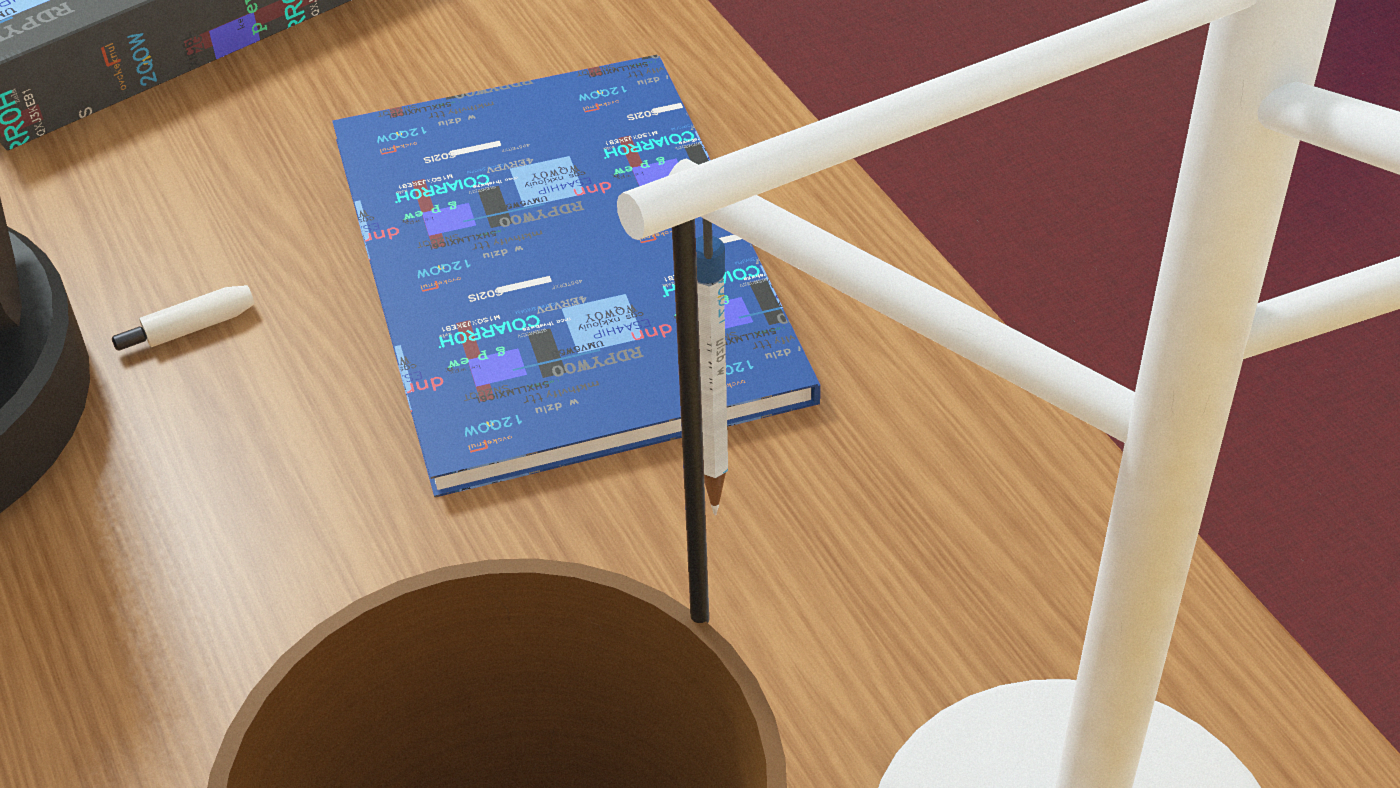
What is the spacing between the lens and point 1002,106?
2235 millimetres

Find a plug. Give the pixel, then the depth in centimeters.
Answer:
(187,317), 64.5 centimeters

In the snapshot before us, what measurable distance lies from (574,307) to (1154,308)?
0.317m

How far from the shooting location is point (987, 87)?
0.266 metres

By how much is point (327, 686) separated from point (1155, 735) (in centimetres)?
27.6

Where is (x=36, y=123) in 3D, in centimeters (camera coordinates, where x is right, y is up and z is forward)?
(-25.3, 10.3, 72.4)

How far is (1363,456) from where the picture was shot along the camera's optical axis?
1844 millimetres

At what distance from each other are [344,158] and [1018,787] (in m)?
0.349

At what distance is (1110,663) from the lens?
0.420 meters

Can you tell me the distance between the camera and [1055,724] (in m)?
0.518

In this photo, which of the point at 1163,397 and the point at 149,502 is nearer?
the point at 1163,397

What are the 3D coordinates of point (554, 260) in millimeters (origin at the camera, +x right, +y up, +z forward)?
(-50, 46, 658)

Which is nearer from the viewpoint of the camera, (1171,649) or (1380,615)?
(1171,649)

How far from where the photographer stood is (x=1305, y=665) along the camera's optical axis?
546 millimetres

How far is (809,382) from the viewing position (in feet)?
2.017

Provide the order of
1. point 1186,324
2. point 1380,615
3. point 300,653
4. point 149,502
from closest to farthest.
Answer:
point 300,653 < point 1186,324 < point 149,502 < point 1380,615

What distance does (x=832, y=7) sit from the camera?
2.381 meters

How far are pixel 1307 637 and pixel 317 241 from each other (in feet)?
4.108
